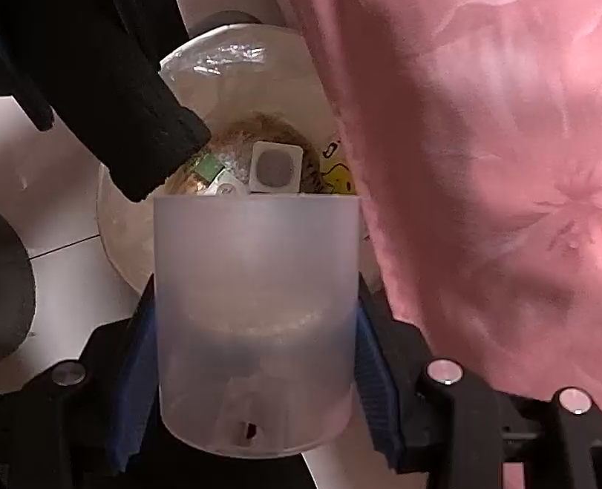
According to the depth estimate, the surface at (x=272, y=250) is 8 cm from the camera.
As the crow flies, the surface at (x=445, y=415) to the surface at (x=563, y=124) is 10 cm.
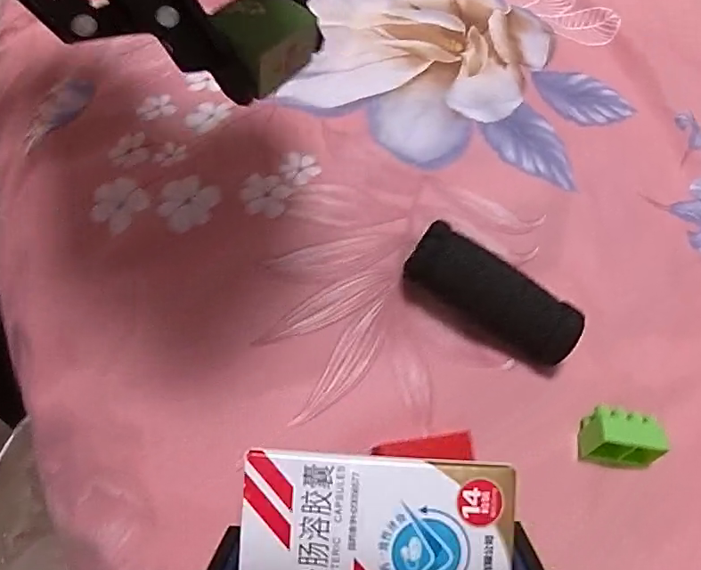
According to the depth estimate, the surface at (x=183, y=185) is 27 cm from the camera.
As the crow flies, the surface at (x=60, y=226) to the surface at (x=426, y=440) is 22 cm.
